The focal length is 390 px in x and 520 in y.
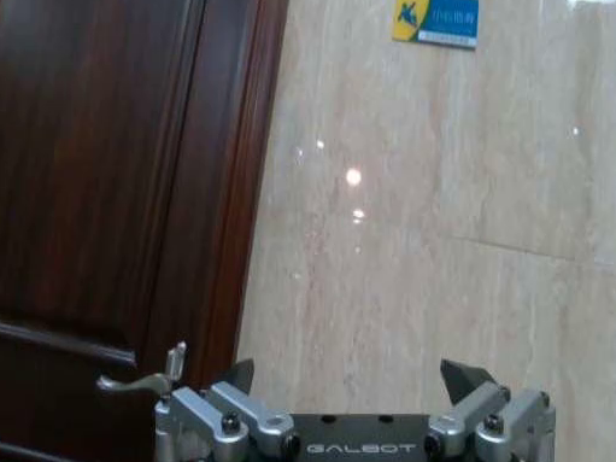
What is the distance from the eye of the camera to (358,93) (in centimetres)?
55.7

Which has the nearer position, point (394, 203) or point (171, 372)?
point (394, 203)

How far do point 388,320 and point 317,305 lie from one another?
0.093 metres

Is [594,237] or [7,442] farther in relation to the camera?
[7,442]

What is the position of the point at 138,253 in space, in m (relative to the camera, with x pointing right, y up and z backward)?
(-0.279, -0.028, -0.663)

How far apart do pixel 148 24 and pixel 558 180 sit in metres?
0.697

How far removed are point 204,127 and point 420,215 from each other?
383mm

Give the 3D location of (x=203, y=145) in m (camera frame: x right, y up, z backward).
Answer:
(-0.176, 0.109, -0.678)

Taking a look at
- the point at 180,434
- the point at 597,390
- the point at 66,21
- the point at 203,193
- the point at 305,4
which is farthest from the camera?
the point at 66,21

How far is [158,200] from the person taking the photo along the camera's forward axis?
67.3 centimetres

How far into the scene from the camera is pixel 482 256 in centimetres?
49.6

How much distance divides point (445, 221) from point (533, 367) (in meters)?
0.171

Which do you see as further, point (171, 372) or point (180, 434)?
point (171, 372)

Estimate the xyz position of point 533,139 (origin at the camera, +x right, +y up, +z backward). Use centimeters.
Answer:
(30.2, 9.2, -51.3)

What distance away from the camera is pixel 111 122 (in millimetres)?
710

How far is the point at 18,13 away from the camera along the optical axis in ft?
2.541

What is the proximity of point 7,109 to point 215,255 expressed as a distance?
50.6 centimetres

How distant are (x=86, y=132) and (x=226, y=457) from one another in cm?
71.9

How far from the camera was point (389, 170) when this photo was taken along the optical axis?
53.2cm

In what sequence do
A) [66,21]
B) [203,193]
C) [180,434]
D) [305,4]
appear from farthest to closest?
[66,21], [203,193], [305,4], [180,434]

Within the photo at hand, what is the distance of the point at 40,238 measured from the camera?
69.4 cm

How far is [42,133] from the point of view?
28.52 inches

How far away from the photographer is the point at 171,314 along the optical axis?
0.636m
